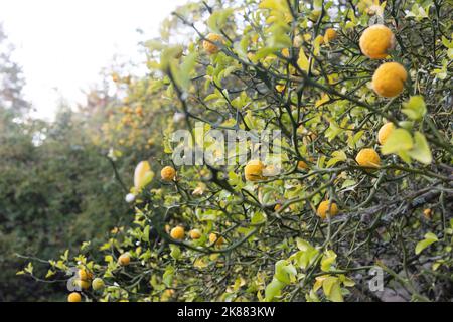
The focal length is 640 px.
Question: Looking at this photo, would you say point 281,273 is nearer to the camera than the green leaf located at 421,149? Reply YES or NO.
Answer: NO

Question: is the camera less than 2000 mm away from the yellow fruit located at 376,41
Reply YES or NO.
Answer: YES

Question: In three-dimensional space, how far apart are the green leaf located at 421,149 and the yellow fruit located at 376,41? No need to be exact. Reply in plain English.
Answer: The straight-line distance between the green leaf located at 421,149 and the yellow fruit located at 376,41 is 16 cm.

